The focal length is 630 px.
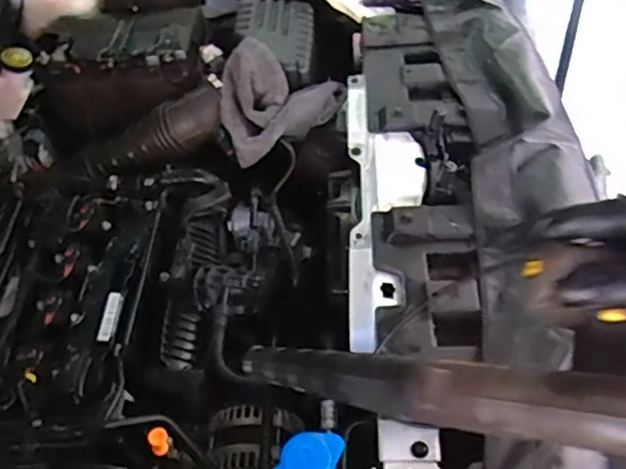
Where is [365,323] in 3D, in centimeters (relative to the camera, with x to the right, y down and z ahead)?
(6.3, 10.6, 75.5)

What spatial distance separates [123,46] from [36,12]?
25.7 centimetres

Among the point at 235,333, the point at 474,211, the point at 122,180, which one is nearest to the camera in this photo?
the point at 474,211

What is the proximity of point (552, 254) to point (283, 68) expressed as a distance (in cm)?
80.4

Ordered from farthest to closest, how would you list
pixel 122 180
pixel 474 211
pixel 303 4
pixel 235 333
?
pixel 303 4 > pixel 122 180 > pixel 235 333 > pixel 474 211

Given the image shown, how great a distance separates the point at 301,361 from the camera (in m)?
0.550

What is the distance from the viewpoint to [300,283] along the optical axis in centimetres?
94.0

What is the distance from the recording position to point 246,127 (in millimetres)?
1039

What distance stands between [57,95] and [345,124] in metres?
0.550

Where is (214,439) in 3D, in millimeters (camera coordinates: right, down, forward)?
(-134, 278, 859)

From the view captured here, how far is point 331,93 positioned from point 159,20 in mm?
362

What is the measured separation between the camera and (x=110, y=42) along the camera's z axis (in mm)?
1167

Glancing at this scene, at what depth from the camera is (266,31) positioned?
44.96 inches

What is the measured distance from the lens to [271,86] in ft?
3.432

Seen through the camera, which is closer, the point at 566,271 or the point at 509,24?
the point at 566,271

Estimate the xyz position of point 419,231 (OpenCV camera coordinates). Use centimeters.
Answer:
(13.6, -0.3, 80.5)

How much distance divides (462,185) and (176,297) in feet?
1.385

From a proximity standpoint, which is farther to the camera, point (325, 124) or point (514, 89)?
point (325, 124)

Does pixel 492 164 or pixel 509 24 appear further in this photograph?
pixel 509 24

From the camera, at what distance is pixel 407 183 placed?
2.849ft

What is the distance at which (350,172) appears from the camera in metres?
1.016

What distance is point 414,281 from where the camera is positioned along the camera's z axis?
75.8 cm

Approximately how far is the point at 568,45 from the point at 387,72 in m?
0.884
